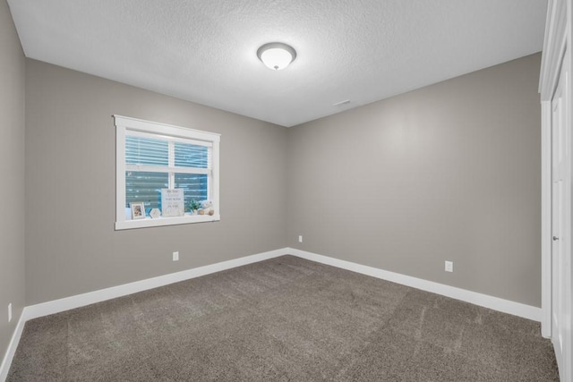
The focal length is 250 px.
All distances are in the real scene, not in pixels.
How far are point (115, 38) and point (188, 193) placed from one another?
208 cm

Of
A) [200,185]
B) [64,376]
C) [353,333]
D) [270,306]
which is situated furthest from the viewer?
[200,185]

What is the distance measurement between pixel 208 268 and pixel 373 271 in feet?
7.84

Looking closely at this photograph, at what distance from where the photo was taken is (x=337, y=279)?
3498 mm

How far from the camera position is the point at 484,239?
2.66m

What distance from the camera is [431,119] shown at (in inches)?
120

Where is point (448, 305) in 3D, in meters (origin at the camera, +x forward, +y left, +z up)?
(2.68, -1.71, -1.20)

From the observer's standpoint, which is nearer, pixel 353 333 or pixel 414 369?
pixel 414 369

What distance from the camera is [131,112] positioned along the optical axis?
3.05 m

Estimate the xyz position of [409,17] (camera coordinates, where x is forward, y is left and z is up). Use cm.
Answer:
(190, -92, 129)

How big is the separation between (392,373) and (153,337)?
1.87 meters

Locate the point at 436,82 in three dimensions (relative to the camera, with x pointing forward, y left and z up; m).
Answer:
(2.99, -1.76, 1.27)

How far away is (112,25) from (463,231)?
3832 millimetres

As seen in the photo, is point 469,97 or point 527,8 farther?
point 469,97

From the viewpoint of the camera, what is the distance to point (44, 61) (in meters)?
2.51

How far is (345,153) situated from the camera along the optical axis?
3.99 meters

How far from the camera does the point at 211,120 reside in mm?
3828

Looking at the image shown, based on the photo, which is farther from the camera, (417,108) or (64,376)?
(417,108)

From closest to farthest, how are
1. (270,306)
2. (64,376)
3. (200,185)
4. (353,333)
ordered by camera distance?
(64,376)
(353,333)
(270,306)
(200,185)

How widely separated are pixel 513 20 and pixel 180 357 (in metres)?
3.54

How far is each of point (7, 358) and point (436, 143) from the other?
425cm

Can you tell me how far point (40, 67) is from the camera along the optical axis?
249 centimetres

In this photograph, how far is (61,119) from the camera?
2602 millimetres
